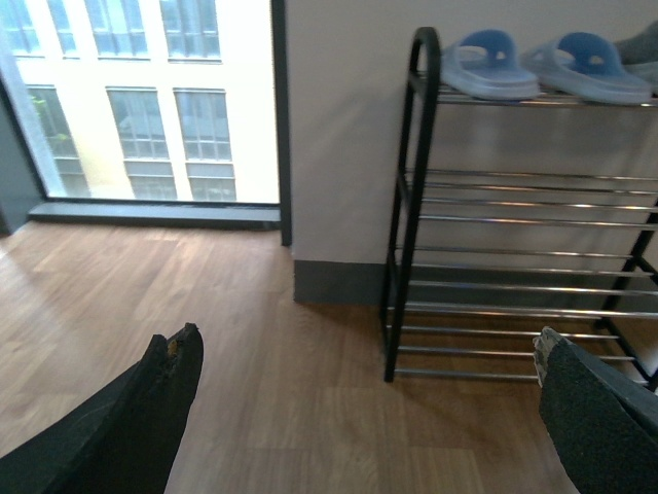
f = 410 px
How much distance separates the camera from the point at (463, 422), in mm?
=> 653 mm.
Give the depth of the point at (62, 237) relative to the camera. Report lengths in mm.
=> 1159 mm.
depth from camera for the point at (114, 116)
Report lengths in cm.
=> 117.5 cm.
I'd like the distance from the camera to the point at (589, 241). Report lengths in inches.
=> 30.8 in.
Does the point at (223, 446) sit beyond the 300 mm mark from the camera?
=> Yes.
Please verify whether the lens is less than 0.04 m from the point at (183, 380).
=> No.
